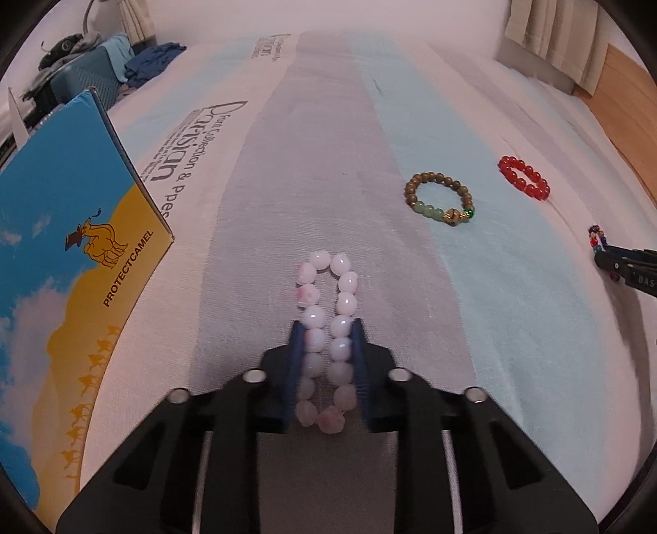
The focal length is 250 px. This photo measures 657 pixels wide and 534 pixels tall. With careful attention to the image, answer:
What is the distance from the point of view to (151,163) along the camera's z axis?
0.220m

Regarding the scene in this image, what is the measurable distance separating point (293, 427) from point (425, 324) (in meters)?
0.085

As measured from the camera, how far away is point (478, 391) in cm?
6.4

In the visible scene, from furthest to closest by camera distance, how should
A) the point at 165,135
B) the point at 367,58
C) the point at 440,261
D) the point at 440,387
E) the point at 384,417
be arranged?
the point at 367,58 > the point at 165,135 > the point at 440,261 > the point at 440,387 > the point at 384,417

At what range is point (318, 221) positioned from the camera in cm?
16.4

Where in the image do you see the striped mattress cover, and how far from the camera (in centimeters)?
(328, 143), 22.2 centimeters

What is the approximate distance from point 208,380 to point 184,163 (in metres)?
0.212

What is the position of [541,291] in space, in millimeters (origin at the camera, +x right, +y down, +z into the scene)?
(158, 16, 135)

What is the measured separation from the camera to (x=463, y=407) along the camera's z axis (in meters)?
0.061

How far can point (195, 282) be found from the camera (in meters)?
0.137

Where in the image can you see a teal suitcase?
(88,84)

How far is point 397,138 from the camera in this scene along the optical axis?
235mm

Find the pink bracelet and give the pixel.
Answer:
[326,324]

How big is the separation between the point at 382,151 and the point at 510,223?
13.4 centimetres

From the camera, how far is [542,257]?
0.500ft

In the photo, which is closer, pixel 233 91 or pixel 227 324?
pixel 227 324

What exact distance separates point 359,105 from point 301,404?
340 mm

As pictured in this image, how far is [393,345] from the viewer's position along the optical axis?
12.0 cm

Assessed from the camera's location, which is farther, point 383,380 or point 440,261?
point 440,261

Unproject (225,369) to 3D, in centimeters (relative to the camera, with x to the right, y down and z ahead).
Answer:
(-5.0, 4.9, 11.1)
